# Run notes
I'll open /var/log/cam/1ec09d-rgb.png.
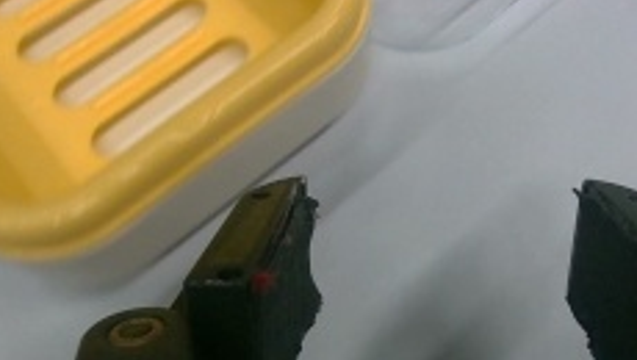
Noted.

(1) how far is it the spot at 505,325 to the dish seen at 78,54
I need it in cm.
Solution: 12.1
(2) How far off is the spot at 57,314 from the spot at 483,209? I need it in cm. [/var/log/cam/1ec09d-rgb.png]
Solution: 9.9
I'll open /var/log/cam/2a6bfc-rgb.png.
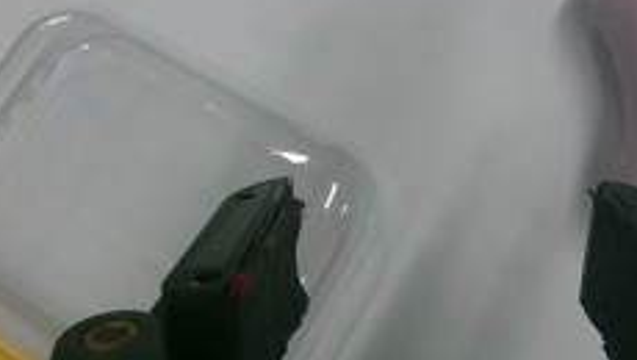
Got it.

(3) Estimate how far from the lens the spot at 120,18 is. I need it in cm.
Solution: 22.5
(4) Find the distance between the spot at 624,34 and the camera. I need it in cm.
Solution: 16.1
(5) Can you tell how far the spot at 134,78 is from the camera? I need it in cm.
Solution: 21.8
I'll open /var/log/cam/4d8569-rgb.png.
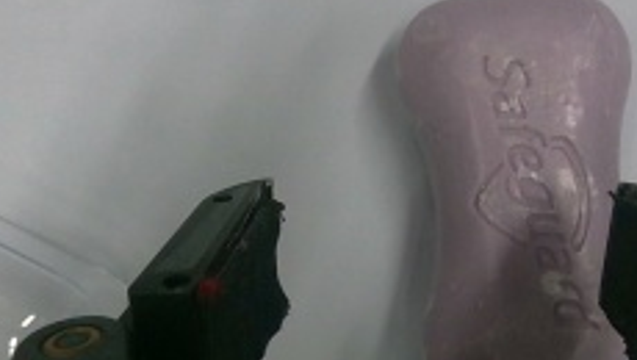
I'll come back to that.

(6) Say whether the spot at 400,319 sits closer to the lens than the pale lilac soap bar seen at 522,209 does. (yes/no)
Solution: No
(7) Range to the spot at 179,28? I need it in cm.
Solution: 16.2
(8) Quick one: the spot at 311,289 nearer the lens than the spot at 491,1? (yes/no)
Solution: No
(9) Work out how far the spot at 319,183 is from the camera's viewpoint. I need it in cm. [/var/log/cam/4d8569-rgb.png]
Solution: 15.2
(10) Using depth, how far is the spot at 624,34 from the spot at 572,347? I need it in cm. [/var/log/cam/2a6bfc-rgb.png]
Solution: 9.0
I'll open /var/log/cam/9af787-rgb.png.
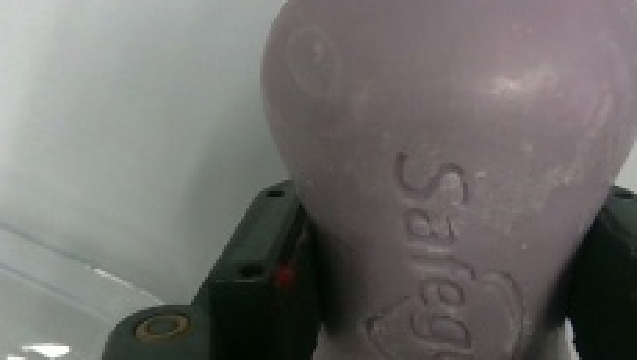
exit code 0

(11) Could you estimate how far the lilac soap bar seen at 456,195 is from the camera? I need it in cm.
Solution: 6.6
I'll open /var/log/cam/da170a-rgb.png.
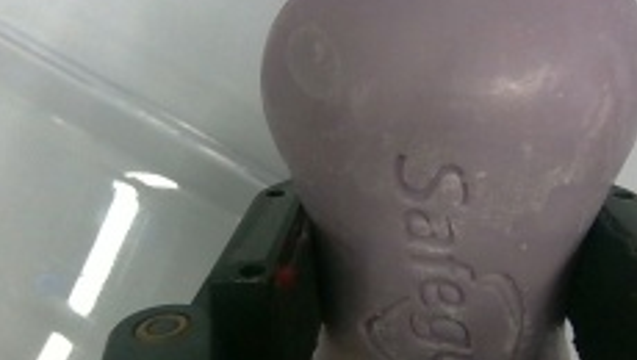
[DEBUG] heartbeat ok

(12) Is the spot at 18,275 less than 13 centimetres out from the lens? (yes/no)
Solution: No
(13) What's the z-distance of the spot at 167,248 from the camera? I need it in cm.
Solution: 16.4
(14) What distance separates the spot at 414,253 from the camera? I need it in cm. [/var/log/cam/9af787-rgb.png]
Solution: 7.1
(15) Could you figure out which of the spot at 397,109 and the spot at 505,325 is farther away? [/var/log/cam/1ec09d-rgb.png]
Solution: spot at 397,109
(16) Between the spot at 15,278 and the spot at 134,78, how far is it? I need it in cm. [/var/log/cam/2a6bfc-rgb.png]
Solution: 7.7
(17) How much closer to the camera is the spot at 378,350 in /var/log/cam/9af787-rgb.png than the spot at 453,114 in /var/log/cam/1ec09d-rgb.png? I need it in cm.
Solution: 7.0
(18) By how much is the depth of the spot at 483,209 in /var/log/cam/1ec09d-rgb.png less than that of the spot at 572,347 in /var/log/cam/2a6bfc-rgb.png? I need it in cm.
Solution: 2.6
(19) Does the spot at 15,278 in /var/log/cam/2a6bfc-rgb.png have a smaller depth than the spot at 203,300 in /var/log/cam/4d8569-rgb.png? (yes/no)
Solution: No
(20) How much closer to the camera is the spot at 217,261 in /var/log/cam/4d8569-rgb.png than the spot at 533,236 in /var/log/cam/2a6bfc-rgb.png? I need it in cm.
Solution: 9.6
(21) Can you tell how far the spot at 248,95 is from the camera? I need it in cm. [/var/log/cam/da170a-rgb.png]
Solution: 16.0
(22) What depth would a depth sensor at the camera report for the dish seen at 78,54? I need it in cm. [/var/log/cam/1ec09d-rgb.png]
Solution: 15.6
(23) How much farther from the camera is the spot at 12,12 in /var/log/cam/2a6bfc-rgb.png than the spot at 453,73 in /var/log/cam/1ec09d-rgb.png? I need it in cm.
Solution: 8.3
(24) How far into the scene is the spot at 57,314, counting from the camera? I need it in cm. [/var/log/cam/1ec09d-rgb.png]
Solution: 14.0
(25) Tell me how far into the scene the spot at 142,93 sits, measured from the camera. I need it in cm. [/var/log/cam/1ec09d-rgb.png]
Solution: 15.0
